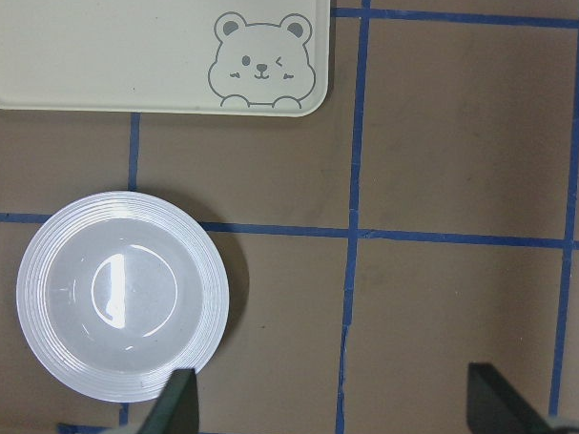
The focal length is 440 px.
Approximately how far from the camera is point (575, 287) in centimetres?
48.7

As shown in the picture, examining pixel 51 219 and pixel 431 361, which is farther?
pixel 431 361

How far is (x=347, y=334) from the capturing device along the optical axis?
49.6 cm

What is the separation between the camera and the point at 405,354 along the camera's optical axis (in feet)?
1.63

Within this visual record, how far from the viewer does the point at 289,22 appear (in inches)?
18.74

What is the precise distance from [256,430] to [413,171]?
1.120 feet

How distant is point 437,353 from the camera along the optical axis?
1.624 feet

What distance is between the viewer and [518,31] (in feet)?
1.55

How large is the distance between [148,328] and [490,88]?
1.501 ft

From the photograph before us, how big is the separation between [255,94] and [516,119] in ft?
0.94

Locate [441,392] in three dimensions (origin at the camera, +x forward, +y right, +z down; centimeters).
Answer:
(49.8, 17.1, 19.8)

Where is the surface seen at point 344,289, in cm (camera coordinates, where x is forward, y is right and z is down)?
(49.3, 6.2, 8.1)

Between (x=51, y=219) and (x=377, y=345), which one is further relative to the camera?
(x=377, y=345)

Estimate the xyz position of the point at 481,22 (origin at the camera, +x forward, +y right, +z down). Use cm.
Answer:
(47.3, 20.6, -21.0)

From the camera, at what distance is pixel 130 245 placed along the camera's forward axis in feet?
1.59

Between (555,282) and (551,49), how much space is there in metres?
0.26

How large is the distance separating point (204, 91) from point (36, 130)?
19.1 centimetres

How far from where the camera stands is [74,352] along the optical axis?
48.0 cm

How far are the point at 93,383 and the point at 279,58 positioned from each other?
0.40 metres

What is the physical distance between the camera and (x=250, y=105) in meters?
0.48
